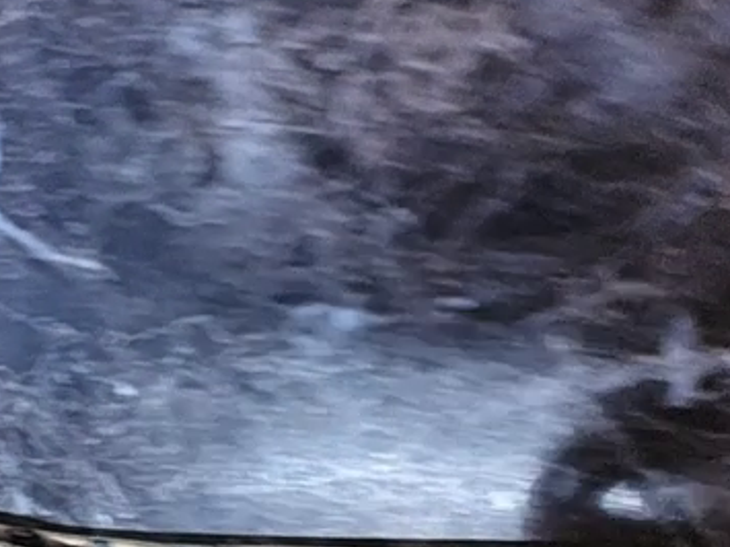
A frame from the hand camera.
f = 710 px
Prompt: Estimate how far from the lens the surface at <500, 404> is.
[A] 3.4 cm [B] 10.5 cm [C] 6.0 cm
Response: B

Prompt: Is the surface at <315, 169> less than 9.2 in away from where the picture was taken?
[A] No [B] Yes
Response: B

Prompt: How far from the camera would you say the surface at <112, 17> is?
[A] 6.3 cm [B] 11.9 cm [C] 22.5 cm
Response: B

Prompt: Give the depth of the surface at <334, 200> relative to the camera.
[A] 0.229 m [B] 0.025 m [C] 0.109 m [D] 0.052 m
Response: C

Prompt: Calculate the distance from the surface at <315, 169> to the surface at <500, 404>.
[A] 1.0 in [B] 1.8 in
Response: B

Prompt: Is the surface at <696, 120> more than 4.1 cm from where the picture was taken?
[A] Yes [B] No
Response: A

